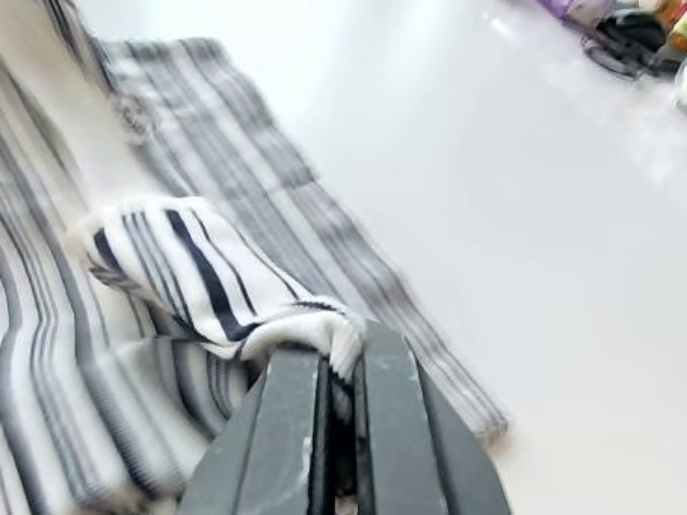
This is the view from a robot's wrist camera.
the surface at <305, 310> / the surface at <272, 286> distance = 1.5 centimetres.
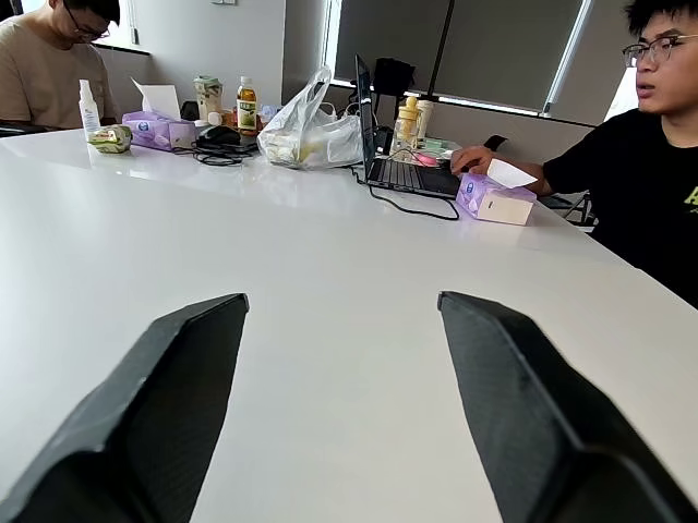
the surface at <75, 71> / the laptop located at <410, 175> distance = 128.6 centimetres.
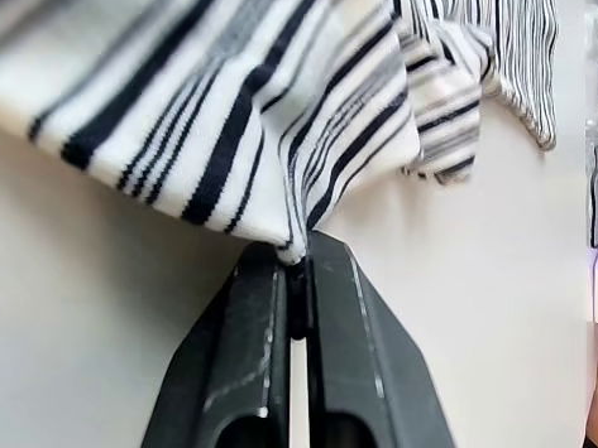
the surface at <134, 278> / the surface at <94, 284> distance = 0.7 centimetres.
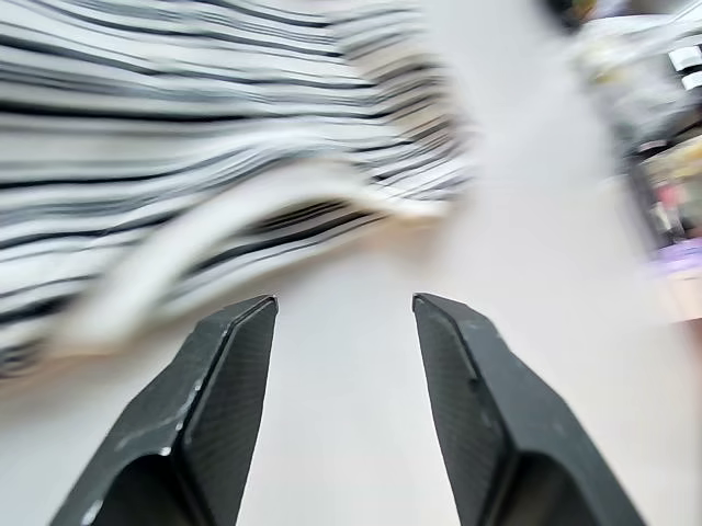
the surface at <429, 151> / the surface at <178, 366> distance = 21.8 centimetres.
